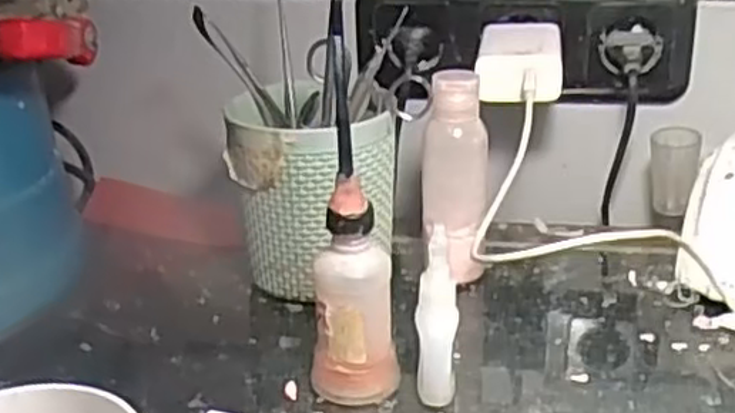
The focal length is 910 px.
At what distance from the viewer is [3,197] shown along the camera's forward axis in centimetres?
48.6

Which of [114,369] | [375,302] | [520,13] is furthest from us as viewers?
[520,13]

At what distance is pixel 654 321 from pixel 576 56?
19.1 centimetres

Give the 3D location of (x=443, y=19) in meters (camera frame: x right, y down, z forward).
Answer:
(0.051, -0.126, 0.615)

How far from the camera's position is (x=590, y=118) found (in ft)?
2.04

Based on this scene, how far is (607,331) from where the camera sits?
495 millimetres

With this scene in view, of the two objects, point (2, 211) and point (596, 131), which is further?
point (596, 131)

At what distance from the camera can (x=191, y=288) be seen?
55.2cm

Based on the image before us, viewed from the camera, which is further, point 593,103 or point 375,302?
point 593,103

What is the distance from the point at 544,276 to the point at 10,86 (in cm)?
32.1

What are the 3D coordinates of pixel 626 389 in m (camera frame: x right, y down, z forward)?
(0.127, 0.090, 0.447)

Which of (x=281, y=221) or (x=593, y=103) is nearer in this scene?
(x=281, y=221)

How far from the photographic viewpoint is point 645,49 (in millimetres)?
579

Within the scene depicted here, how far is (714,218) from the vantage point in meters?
0.51

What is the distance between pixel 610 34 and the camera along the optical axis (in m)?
0.60

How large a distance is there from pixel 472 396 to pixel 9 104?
11.19 inches

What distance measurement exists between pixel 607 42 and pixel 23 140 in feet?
1.20

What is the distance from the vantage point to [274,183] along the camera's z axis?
0.49m

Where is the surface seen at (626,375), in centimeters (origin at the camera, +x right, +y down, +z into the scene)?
(13.0, 8.5, 45.8)

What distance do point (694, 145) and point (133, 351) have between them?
0.36 meters

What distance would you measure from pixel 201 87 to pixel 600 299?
318 millimetres

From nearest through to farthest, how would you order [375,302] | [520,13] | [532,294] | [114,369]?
[375,302], [114,369], [532,294], [520,13]

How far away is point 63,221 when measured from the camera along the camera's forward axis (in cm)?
53.0
